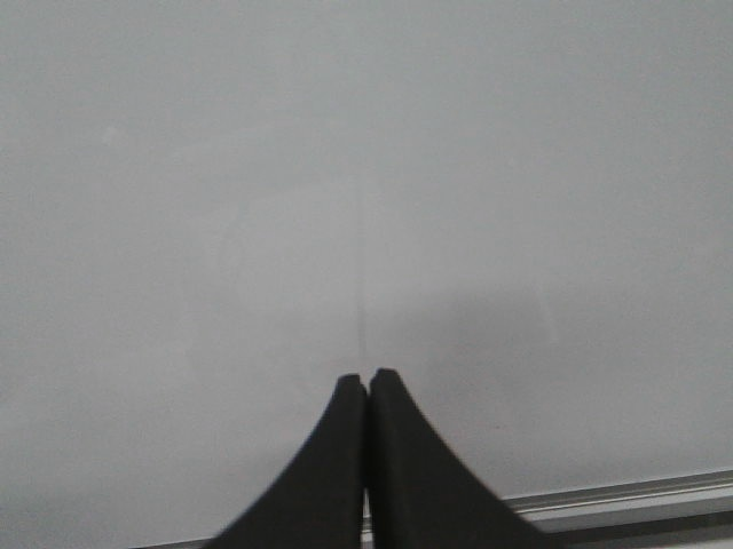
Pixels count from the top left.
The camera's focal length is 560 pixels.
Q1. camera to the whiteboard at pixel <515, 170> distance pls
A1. 7.7 in

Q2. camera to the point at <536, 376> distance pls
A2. 8.7 in

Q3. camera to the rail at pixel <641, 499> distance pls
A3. 9.0 in

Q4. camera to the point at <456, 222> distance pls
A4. 7.9 in

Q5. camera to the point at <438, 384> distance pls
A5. 8.7 in

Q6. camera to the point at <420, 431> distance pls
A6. 3.5 in

